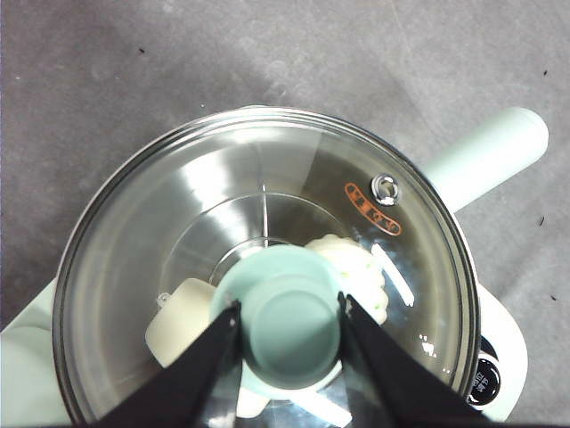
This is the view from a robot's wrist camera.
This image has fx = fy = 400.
Question: Camera-to-point column 114, row 221 range in mm? Roughly is fine. Return JSON.
Answer: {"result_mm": 156}

Question: How far back from the lens is point column 87, row 29 in mm? Roughly is fine. Return JSON.
Answer: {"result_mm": 293}

Question: Tell me: point column 250, row 14 or point column 68, row 262, which is nearer the camera? Return JSON.
Answer: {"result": "point column 68, row 262"}

Question: Find which of point column 505, row 45 and point column 393, row 399 lies farther from the camera. Return JSON.
Answer: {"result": "point column 505, row 45"}

Question: What's the camera depth reading for point column 250, row 160 in mm? Roughly is fine. Return JSON.
Answer: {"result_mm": 175}

